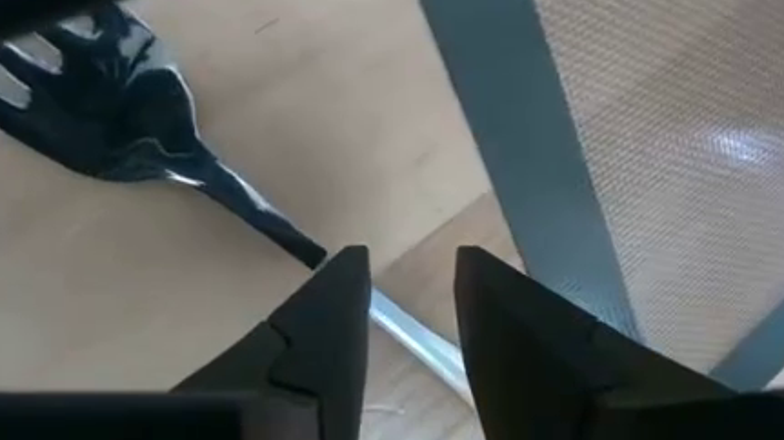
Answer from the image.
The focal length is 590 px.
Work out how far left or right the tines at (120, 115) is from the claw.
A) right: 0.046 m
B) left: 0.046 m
B
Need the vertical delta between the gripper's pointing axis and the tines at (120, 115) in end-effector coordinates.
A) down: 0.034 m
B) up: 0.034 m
B
